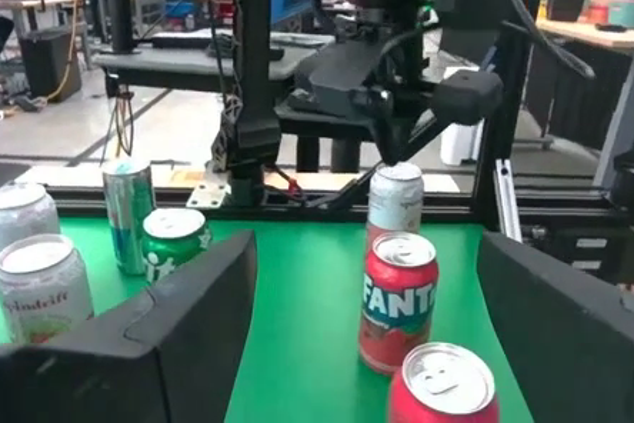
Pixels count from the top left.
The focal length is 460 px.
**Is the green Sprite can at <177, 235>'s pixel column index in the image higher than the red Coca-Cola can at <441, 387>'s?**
no

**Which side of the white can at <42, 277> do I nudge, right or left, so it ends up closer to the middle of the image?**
left

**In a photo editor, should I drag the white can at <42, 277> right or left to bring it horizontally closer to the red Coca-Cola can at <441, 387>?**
right

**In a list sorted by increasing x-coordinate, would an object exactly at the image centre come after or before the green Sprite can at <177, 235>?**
after

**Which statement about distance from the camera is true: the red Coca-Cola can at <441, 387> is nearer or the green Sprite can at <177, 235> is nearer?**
the red Coca-Cola can is nearer

